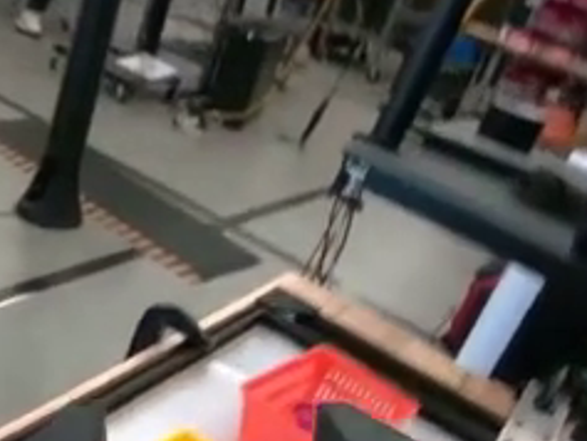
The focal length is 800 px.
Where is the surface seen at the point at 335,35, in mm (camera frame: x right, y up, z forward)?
(255, 1261, 5831)

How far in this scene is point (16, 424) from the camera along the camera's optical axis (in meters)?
0.607

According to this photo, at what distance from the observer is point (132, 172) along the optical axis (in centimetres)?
368.7

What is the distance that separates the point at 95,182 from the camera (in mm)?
3429

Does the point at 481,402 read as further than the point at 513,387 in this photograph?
No

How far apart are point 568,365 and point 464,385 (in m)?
0.216

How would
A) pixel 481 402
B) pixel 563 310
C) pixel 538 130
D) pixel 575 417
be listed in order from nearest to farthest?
1. pixel 575 417
2. pixel 481 402
3. pixel 563 310
4. pixel 538 130

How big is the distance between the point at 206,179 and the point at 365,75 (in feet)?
8.281

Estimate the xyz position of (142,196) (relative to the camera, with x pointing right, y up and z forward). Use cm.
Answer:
(-66.0, 10.2, 345.6)

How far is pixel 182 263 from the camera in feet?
9.841

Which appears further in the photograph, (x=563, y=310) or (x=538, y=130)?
(x=538, y=130)

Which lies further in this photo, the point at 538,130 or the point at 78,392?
the point at 538,130

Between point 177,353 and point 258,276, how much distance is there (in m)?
2.320

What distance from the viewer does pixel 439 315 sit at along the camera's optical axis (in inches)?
131.86

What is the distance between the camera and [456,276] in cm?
381.7

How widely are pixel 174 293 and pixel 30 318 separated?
0.603 metres

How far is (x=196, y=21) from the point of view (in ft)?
16.850

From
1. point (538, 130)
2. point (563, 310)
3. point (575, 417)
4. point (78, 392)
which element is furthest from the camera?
point (538, 130)

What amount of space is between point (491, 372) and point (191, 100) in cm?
384.3

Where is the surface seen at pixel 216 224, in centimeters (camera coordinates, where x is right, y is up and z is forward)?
(-33.9, -1.8, 347.4)

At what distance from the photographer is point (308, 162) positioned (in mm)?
4705

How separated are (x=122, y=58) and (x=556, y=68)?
232.6 centimetres

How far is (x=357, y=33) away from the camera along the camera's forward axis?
575.2 cm
